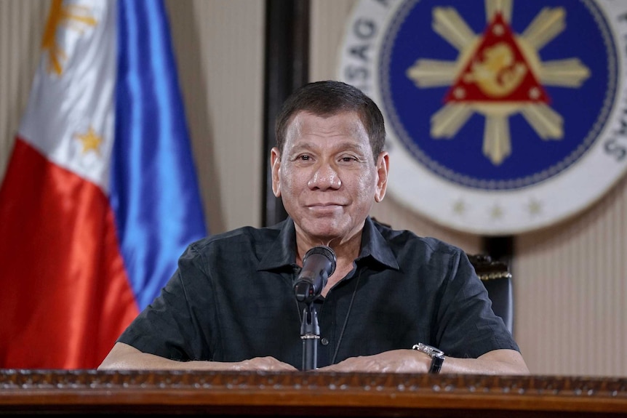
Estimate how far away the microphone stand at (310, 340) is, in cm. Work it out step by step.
Edge pixels: (308, 303), (312, 370)
True span across the view ≈ 9.2 cm
Span in the image = √((312 − 308)² + (370 − 303)²) = 67 px
Focal length ≈ 3710 px
Distance = focal length × true span ÷ span in the image = 3710 × 9.2 ÷ 67 = 509.4 cm
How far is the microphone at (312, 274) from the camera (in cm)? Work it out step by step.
Edge pixels: (325, 246), (304, 303)
True span across the view ≈ 8.4 cm
Span in the image = √((325 − 304)² + (303 − 246)²) = 61 px
Distance = focal length × true span ÷ span in the image = 3710 × 8.4 ÷ 61 = 510.9 cm
